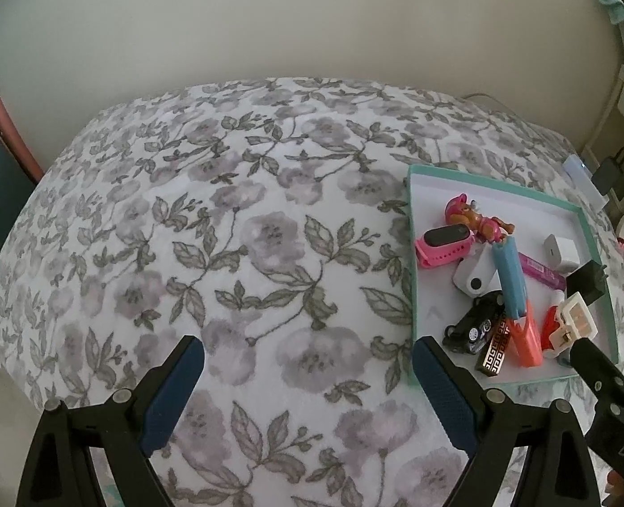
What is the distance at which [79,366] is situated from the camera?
0.210 meters

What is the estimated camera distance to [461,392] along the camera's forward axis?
2.73 inches

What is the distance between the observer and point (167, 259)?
27.5 centimetres

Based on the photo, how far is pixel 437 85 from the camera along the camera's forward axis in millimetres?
444

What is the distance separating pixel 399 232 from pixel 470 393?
0.728 ft

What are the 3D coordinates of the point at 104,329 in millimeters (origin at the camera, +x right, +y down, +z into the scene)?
(-231, 82, 234)

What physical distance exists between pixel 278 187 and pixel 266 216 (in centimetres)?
4.4

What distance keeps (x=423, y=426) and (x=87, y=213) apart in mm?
522

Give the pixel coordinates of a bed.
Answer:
[227, 242]

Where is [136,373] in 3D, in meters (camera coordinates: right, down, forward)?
(-0.173, 0.117, 0.211)

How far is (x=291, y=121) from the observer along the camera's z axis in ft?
1.262

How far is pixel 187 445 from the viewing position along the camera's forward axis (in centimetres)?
17.8

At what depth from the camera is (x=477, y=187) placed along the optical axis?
287 mm

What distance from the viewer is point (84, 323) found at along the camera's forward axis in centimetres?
23.7

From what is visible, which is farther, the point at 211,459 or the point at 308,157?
the point at 308,157

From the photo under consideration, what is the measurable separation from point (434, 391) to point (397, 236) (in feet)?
0.666

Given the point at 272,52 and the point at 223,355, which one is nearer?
the point at 223,355

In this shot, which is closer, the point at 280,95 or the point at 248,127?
the point at 248,127
